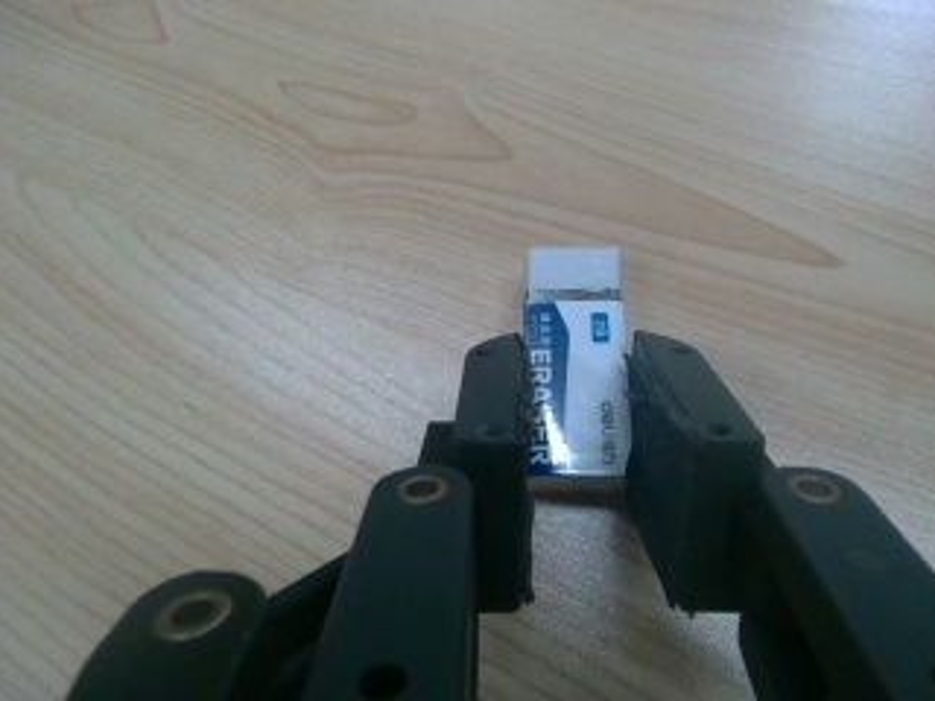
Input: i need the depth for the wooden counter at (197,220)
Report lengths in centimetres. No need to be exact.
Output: 14 centimetres
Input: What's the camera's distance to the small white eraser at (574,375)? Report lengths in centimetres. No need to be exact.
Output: 9 centimetres
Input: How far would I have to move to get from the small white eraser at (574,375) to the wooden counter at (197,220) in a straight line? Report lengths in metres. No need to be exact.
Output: 0.10 metres
